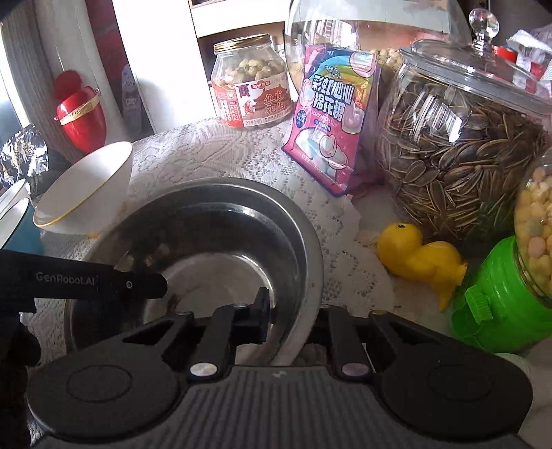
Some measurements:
Operator: Now find how far the red vase @ (81, 114) is from the point at (451, 282). Give it in millimetres. Just the number.
Robot: 1552
Operator: Which is the closer of the two, the point at (451, 282) or the red vase @ (81, 114)?
Robot: point at (451, 282)
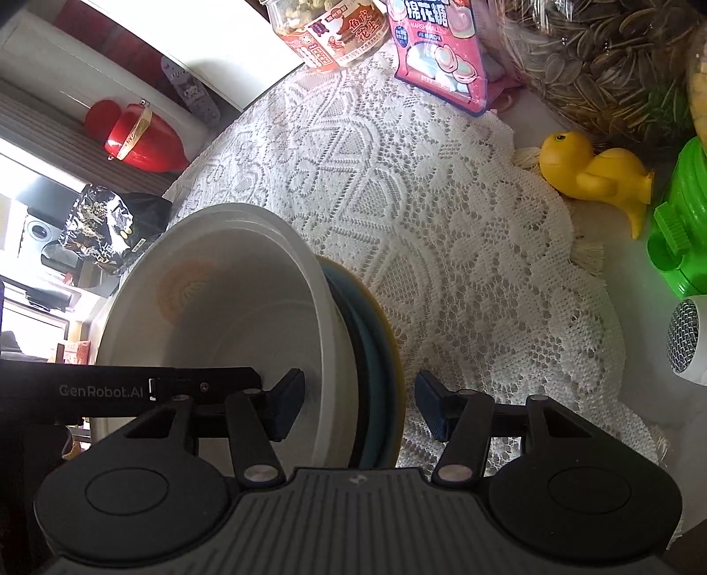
Operator: Now find how far the black foil bag @ (105, 230) is from the point at (484, 126). Give it in millimetres. Just the number.
Robot: 559
Operator: Which is the closer of the two, the black foil bag @ (105, 230) or the peanut jar @ (332, 31)?
Robot: peanut jar
